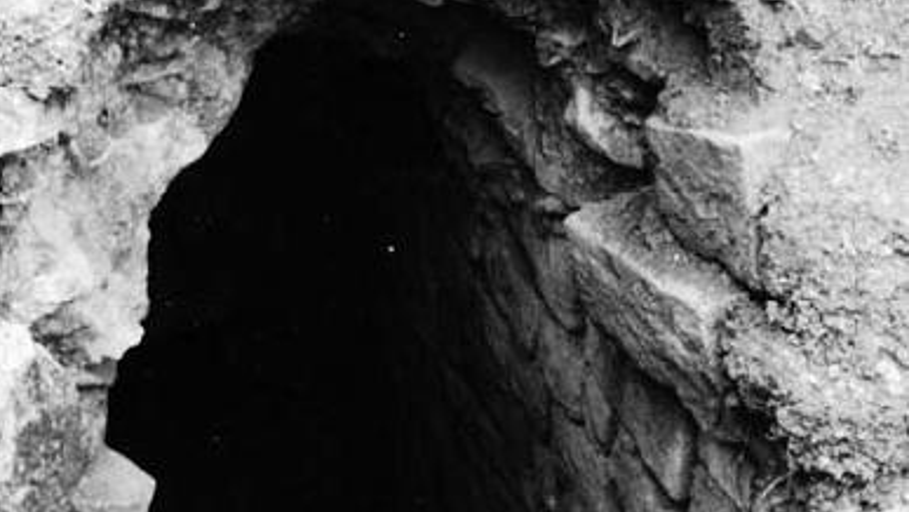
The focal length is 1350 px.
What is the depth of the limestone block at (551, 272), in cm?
313.9
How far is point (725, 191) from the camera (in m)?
2.580
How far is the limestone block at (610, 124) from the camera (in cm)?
283.8
